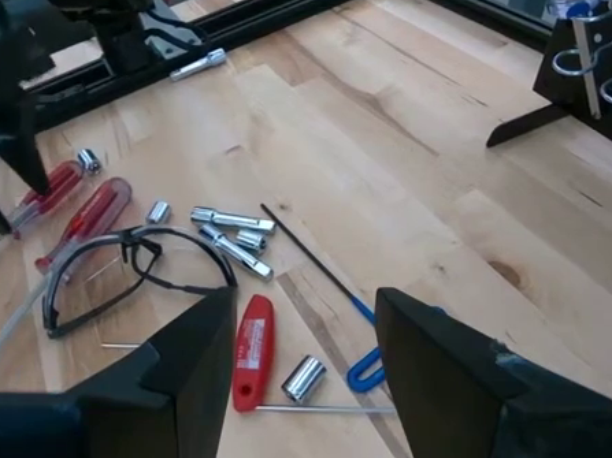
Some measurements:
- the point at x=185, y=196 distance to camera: 393 mm.
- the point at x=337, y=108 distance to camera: 449 mm.
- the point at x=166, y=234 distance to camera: 365 mm.
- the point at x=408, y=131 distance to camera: 417 mm.
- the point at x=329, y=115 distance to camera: 444 mm.
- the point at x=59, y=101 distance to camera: 474 mm.
